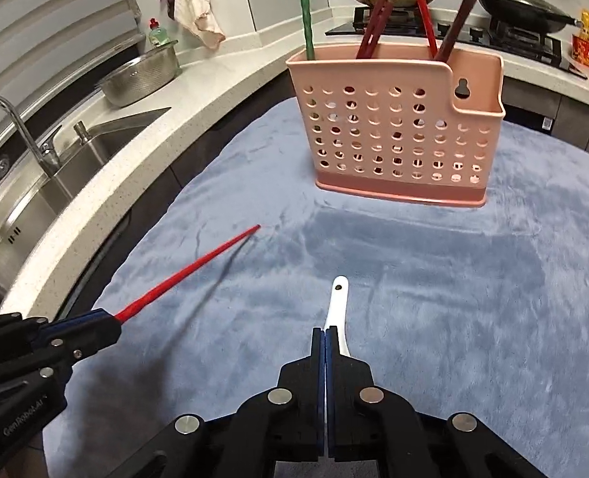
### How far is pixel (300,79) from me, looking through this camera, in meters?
0.229

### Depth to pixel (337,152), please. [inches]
11.1

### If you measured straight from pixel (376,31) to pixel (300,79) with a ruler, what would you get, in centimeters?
8.6

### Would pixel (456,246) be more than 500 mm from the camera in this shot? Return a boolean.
false

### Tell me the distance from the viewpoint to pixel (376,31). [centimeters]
21.5

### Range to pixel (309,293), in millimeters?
234

